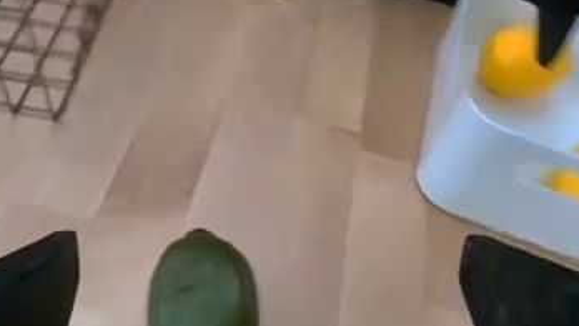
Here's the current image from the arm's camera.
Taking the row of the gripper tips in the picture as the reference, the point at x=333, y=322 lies below it.
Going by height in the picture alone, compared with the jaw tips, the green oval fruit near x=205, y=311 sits lower.
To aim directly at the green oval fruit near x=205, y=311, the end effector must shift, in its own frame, down.
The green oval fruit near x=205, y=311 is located 13 cm from the end effector's fingertips.
